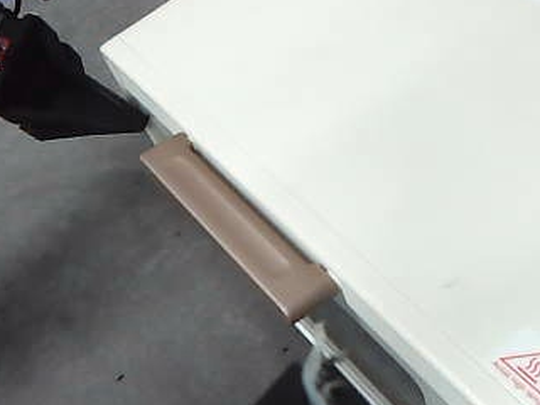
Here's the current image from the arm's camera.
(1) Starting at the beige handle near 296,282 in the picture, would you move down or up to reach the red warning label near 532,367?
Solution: Down.
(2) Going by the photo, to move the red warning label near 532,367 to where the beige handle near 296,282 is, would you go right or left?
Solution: Left.
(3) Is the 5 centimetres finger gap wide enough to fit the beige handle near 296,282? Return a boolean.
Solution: True
